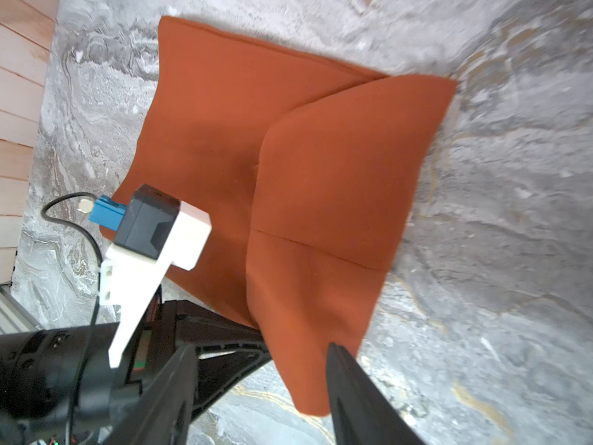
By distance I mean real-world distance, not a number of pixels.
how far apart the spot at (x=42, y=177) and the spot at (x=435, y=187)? 0.552 m
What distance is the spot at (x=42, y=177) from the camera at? 0.366 m
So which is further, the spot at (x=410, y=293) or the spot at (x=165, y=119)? The spot at (x=165, y=119)
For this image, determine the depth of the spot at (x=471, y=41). 0.174 m
